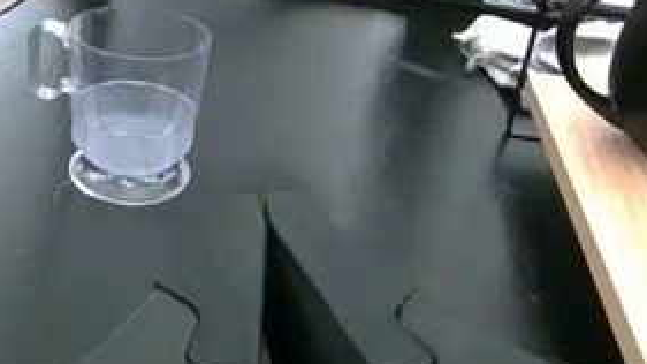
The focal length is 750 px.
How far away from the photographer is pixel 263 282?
0.079 metres

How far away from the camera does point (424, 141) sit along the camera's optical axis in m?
0.493

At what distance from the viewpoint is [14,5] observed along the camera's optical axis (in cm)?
57.7

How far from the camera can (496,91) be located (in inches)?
22.77

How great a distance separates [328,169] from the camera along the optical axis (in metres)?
0.442

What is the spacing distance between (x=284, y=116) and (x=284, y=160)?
54 mm

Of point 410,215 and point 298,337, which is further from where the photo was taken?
point 410,215

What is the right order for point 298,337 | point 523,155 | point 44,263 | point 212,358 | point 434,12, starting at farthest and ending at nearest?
point 434,12
point 523,155
point 44,263
point 298,337
point 212,358

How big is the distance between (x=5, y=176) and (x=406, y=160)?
0.773 ft

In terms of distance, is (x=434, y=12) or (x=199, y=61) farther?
(x=434, y=12)

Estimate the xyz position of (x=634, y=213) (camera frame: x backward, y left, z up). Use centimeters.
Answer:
(-37.1, -13.7, -1.2)

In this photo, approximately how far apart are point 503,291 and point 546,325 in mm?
25

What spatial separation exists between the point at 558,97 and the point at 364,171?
0.124 meters

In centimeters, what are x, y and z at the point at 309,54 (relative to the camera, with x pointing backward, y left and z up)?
(-58.6, 1.2, 10.1)

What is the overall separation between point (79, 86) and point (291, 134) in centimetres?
15.6

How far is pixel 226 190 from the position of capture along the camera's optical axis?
407 millimetres

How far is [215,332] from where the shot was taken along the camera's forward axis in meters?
0.066

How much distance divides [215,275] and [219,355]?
0.016 m

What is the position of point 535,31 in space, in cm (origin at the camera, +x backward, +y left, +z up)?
(-55.3, -14.7, 10.8)

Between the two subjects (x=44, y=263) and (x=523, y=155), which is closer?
(x=44, y=263)

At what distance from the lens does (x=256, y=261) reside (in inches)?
3.19

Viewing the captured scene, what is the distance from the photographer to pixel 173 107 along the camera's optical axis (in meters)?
0.366

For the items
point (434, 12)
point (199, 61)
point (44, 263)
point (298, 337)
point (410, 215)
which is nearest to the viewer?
point (298, 337)
